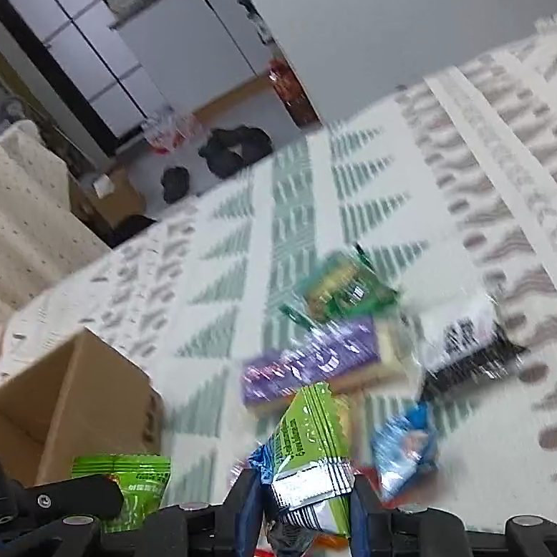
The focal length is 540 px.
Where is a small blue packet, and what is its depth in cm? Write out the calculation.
Pixel: (404, 447)
Endpoints: (374, 458), (436, 446)
Apparent span = √((436 - 374)² + (458 - 446)²) = 63 px
Actual span ≈ 3.3 cm
Depth = focal length · actual span / apparent span = 540 · 3.3 / 63 = 28.3 cm
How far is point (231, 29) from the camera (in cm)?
229.6
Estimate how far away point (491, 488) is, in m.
0.25
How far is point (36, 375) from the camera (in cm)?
40.3
